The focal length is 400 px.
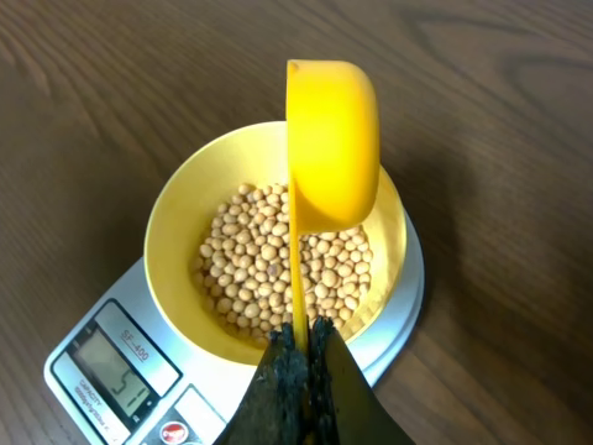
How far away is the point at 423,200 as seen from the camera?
27.0 cm

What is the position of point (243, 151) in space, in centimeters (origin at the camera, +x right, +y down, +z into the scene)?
(-2.8, -3.8, 21.2)

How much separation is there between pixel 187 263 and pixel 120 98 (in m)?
0.203

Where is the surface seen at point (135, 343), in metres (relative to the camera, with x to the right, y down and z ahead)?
(-0.093, 0.069, 0.230)

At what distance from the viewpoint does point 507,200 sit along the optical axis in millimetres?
264

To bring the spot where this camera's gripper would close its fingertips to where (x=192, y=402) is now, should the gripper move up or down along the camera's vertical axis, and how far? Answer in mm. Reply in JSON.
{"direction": "down", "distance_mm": 62}

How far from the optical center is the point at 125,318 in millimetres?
236

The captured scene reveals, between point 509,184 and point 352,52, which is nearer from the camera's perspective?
point 509,184

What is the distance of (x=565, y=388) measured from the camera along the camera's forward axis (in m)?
0.218

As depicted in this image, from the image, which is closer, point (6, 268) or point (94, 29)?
point (6, 268)

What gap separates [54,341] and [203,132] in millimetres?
178

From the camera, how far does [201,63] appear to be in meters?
0.342

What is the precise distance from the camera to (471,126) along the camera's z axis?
29.0 cm

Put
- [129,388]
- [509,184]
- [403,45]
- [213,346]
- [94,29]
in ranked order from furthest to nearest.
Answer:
[94,29]
[403,45]
[509,184]
[129,388]
[213,346]

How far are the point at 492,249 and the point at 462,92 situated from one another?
12.6cm

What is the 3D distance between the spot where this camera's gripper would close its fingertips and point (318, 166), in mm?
58

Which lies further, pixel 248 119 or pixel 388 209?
pixel 248 119

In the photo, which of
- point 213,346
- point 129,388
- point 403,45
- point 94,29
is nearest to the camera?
point 213,346

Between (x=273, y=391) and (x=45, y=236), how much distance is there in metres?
0.281

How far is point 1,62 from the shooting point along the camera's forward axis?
0.368 metres

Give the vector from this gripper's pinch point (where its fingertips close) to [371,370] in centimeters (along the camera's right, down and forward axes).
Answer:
(4.0, 4.3, 11.5)

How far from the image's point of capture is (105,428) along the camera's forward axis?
21.8cm

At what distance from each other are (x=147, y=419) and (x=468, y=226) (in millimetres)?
223

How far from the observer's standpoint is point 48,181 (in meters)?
0.308

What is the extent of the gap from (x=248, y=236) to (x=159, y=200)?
49 mm

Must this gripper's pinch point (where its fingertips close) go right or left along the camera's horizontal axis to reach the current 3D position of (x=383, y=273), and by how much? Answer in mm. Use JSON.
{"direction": "right", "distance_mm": 41}

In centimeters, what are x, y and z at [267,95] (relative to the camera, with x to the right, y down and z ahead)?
(-2.3, -10.1, 32.0)
